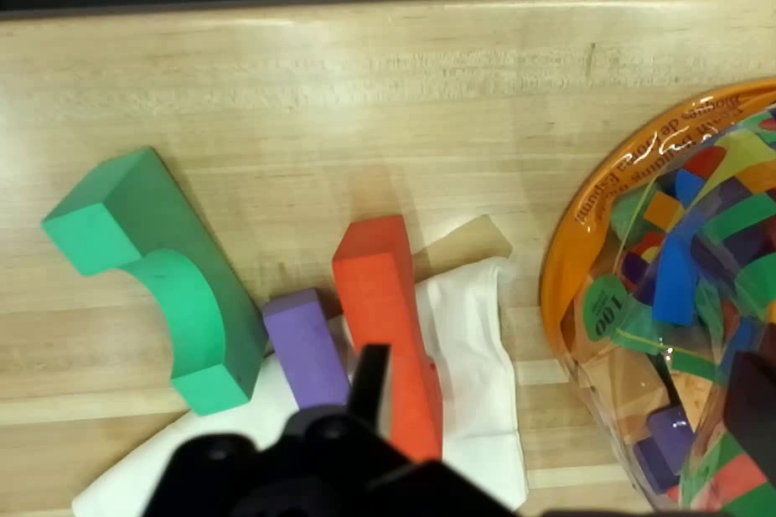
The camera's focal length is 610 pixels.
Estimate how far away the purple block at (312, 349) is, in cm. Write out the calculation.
Real span ~ 3.7 cm
Endpoints: (279, 361), (333, 342)
Span in the image = sqrt((333 - 279)**2 + (361 - 342)**2) = 57 px
Distance from the camera = focal length * real span / span in the image = 610 * 3.7 / 57 = 39.6 cm
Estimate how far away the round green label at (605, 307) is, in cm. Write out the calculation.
Real span ~ 3.8 cm
Endpoints: (605, 276), (605, 337)
Span in the image = 337 - 276 = 61 px
Distance from the camera = focal length * real span / span in the image = 610 * 3.8 / 61 = 38.0 cm
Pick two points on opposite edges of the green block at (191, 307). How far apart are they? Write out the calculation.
Real span ~ 15.6 cm
Endpoints: (87, 175), (253, 387)
Span in the image = sqrt((253 - 87)**2 + (387 - 175)**2) = 269 px
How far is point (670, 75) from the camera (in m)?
0.367
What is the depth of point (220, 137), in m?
0.369
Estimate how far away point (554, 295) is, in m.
0.425
